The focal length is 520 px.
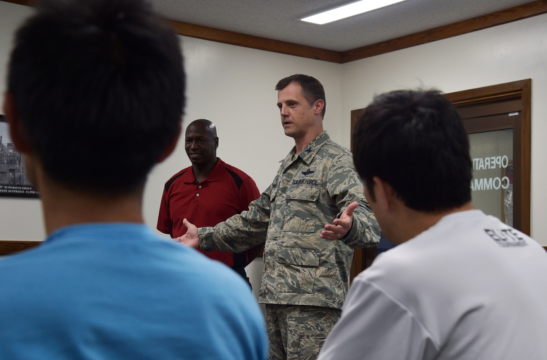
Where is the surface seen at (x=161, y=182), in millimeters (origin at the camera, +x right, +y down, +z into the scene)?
(-887, 21, 4156)

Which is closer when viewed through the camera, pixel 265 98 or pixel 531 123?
pixel 531 123

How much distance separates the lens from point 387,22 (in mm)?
4230

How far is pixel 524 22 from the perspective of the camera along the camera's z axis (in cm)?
381

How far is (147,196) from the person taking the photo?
4.12 meters

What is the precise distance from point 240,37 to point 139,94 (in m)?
4.18

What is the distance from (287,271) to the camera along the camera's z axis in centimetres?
229

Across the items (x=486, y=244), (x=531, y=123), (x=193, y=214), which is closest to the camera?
(x=486, y=244)

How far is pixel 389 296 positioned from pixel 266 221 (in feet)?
5.63

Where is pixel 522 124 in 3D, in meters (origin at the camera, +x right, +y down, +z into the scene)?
(1.81, -0.40, 3.81)

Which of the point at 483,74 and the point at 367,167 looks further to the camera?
the point at 483,74

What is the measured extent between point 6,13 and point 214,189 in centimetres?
207

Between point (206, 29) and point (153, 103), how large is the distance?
4064 mm

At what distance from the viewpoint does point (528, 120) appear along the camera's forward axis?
12.3ft

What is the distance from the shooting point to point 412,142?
94 cm

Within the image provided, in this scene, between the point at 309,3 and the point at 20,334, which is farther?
the point at 309,3

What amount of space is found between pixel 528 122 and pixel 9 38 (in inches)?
146

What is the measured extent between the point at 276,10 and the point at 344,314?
346cm

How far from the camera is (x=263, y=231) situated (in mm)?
2535

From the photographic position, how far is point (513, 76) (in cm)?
387

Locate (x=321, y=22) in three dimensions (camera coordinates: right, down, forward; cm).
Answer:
(39, -127, 423)

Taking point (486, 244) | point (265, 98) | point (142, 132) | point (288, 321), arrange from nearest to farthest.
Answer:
point (142, 132)
point (486, 244)
point (288, 321)
point (265, 98)

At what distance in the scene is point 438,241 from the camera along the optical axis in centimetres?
86
